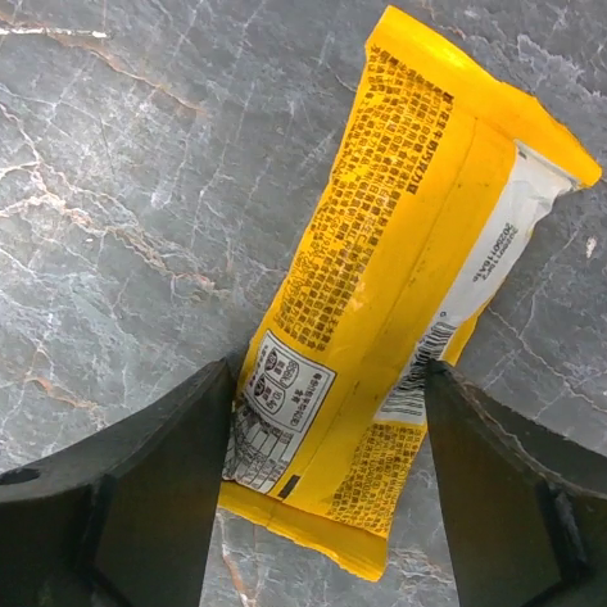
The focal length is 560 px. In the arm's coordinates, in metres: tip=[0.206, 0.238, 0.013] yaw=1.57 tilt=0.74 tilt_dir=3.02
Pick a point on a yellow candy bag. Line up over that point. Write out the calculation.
Yellow candy bag: at (457, 161)
Going straight down, the gripper lands at: (326, 372)
Gap right in the image: about 0.027 m
Gap up in the image: about 0.054 m
Image right, in the arm's axes = (cos(yaw), sin(yaw)) = (cos(1.57), sin(1.57)) = (0.001, 1.000)
Image up, in the arm's axes = (-sin(yaw), cos(yaw)) = (-1.000, 0.001)
Move = gap right * image right + gap up * image up = 0.027 * (0.001, 1.000) + 0.054 * (-1.000, 0.001) = (-0.054, 0.027) m
Goal = tip + move = (0.206, 0.238) + (-0.054, 0.027) = (0.152, 0.265) m
Distance to move = sqrt((-0.054)^2 + 0.027^2) = 0.060 m
Lined up before the move (within 0.02 m)? 0.060 >= 0.02, so no
